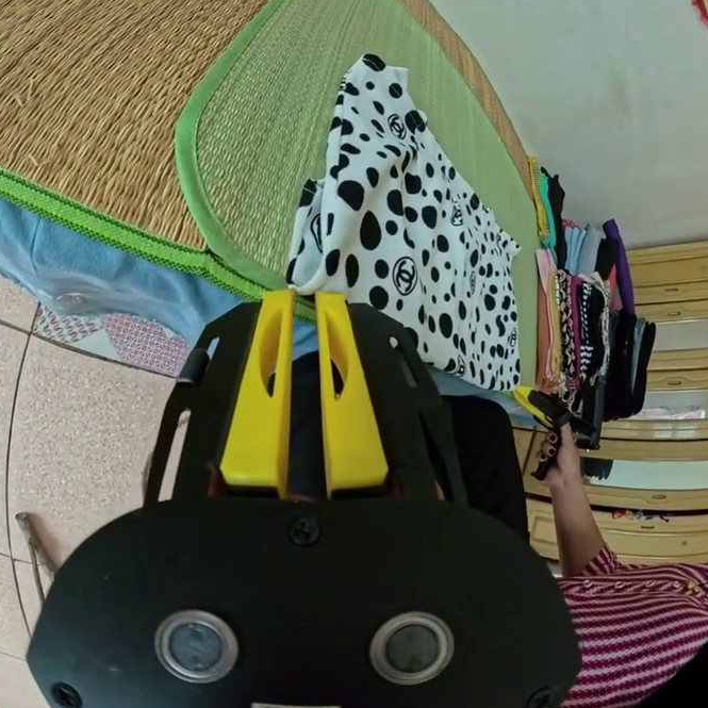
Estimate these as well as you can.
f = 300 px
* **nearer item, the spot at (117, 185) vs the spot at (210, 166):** The spot at (117, 185)
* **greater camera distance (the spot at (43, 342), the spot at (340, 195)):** The spot at (43, 342)
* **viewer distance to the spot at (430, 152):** 448 millimeters
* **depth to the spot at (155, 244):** 172 millimeters
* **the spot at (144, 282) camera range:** 198 millimeters
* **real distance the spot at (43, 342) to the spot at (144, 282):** 723 millimeters
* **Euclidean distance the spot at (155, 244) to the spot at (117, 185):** 56 millimeters
